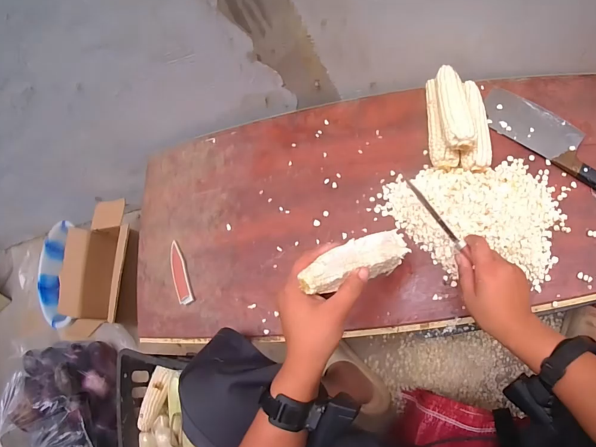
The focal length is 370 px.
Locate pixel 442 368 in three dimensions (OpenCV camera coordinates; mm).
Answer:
(292, 307, 683)

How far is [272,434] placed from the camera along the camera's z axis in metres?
0.324

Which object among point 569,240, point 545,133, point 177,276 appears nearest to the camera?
point 569,240

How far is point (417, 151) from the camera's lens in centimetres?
55.0

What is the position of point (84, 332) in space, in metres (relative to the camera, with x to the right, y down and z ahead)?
(-0.625, 0.289, 0.877)

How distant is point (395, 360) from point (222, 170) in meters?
0.526

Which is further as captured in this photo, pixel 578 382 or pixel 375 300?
pixel 375 300

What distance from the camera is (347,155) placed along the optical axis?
0.592 m

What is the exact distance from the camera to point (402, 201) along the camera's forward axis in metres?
0.532

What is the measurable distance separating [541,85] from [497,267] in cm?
39.7

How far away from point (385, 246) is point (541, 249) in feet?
0.811

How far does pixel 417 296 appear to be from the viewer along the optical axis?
1.633 feet

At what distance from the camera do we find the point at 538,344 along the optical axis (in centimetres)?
31.3

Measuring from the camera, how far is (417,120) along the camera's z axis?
56.5cm

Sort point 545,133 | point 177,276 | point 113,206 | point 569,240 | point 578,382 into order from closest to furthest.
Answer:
point 578,382
point 569,240
point 545,133
point 177,276
point 113,206

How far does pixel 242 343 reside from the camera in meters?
0.520

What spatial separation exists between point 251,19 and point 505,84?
17.35 inches

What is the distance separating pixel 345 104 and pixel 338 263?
370mm

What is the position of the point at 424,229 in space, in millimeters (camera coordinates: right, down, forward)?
(182, 8, 506)

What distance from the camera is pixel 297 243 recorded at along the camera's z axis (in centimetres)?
58.2

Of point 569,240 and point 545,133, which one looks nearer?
point 569,240

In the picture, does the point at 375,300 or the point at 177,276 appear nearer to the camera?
the point at 375,300

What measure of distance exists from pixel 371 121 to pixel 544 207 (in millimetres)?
316
